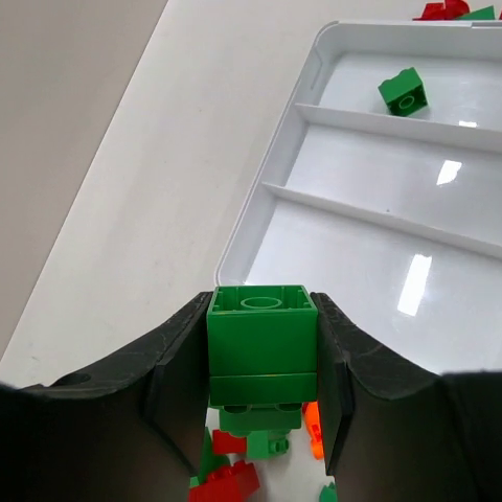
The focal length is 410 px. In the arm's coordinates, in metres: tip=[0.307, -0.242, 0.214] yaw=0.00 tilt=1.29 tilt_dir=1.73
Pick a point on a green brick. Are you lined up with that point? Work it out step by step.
Green brick: at (260, 333)
Spot straight below the gripper: (261, 301)
Offset right in the image ~ 0.014 m
Offset up in the image ~ -0.016 m
Image right, in the arm's axes = (cos(yaw), sin(yaw)) = (cos(0.00), sin(0.00)) = (1.000, 0.000)
Image up, in the arm's axes = (-sin(yaw), cos(yaw)) = (0.000, 1.000)
Move = offset right * image right + offset up * image up = 0.014 * (1.000, 0.000) + (-0.016) * (0.000, 1.000) = (0.014, -0.016) m
Target = tip + move = (0.307, -0.242) + (0.014, -0.016) = (0.321, -0.258) m
Length of the move = sqrt(0.014**2 + (-0.016)**2) = 0.021 m
Lined up (within 0.02 m)? 0.021 >= 0.02, so no
